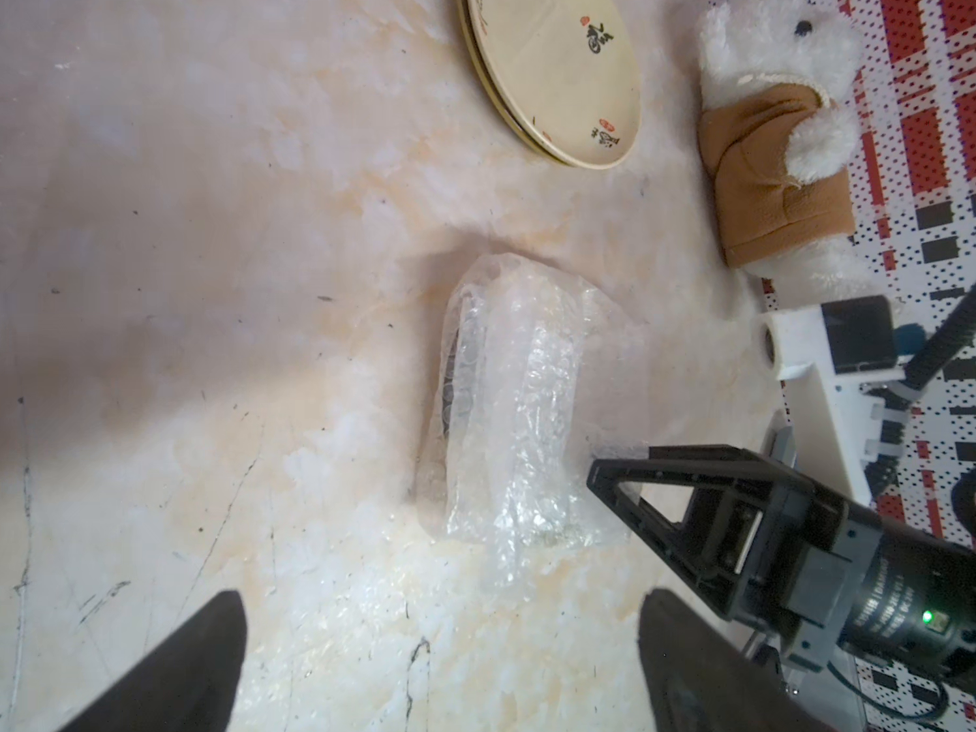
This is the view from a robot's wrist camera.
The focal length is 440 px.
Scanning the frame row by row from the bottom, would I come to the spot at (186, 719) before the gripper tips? Yes.
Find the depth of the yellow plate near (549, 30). The depth is 289 mm.
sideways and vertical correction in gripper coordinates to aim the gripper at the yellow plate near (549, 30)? Shift 73 mm to the right and 143 mm up.
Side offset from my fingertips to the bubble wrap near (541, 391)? Roughly 50 mm to the right.
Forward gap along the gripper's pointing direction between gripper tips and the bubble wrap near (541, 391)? About 125 mm.
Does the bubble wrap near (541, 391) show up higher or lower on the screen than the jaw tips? The bubble wrap near (541, 391) is higher in the photo.
